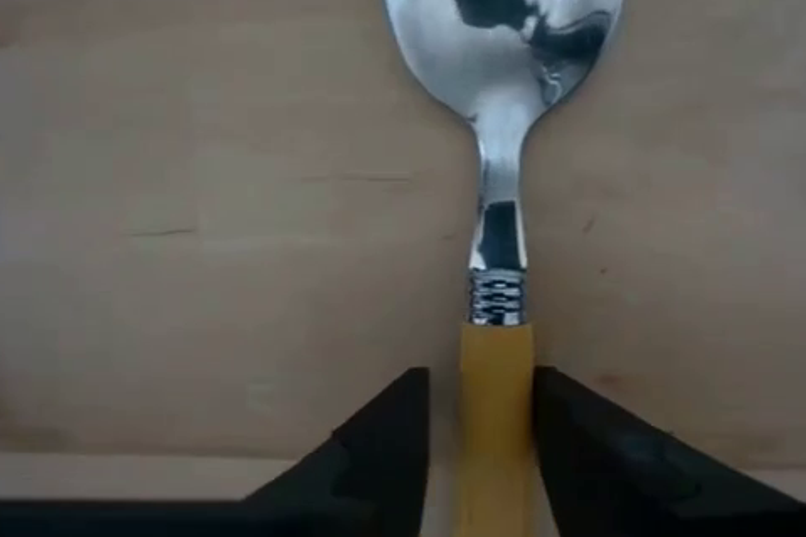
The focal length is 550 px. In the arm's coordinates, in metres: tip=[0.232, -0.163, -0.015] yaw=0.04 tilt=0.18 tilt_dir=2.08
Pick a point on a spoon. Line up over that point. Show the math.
Spoon: at (498, 196)
Where the gripper would land: (490, 398)
Offset right in the image: about 0.001 m
Offset up in the image: about 0.040 m
Image right, in the arm's axes = (cos(yaw), sin(yaw)) = (cos(0.04), sin(0.04)) = (0.999, 0.040)
Image up, in the arm's axes = (-sin(yaw), cos(yaw)) = (-0.040, 0.999)
Move = offset right * image right + offset up * image up = 0.001 * (0.999, 0.040) + 0.040 * (-0.040, 0.999) = (-0.001, 0.040) m
New position = tip + move = (0.232, -0.163) + (-0.001, 0.040) = (0.231, -0.123) m
Length of the move = sqrt((-0.001)^2 + 0.040^2) = 0.040 m
Lined up before the move (within 0.02 m)? 0.040 >= 0.02, so no
